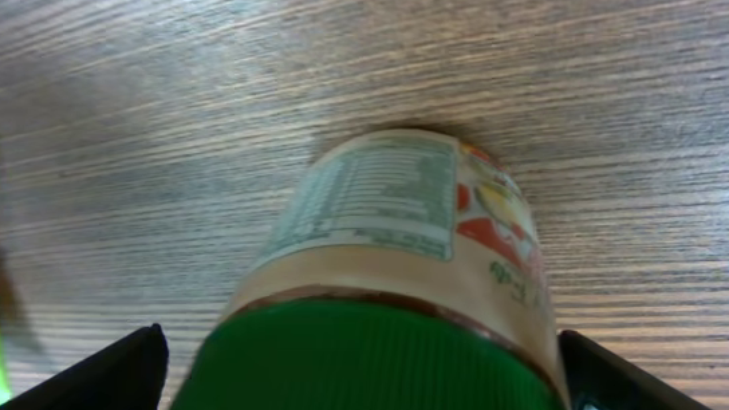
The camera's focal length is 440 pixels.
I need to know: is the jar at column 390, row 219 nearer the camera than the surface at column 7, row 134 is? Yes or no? Yes.
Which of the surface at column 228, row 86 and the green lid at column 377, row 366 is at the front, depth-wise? green lid at column 377, row 366
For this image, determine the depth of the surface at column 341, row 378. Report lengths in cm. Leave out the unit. 5.3
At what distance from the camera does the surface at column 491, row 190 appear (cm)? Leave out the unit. 9.4
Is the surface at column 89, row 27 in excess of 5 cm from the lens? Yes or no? Yes.
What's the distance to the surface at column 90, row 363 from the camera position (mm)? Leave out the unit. 73
